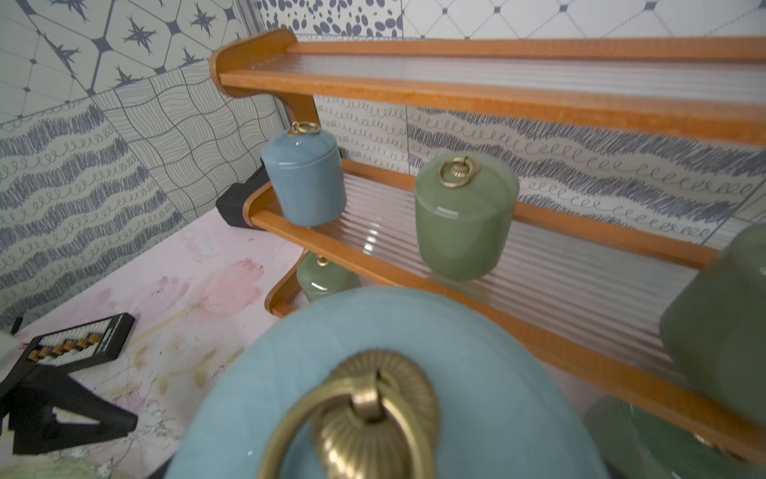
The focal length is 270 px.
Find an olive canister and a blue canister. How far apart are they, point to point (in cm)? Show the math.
Olive canister: at (466, 185), depth ≈ 18.1 cm
Blue canister: at (301, 157), depth ≈ 24.7 cm
Offset in the image plane ≈ 13.5 cm
Depth offset = 24.7 − 18.1 = 6.6 cm
Straight-line distance = √(offset in the image plane² + depth offset²) = √(13.5² + 6.6²) = 15.0 cm
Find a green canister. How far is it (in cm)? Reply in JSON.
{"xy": [323, 278], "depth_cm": 32.5}
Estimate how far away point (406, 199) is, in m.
0.32
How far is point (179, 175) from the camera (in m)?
0.59
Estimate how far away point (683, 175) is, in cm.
28.2
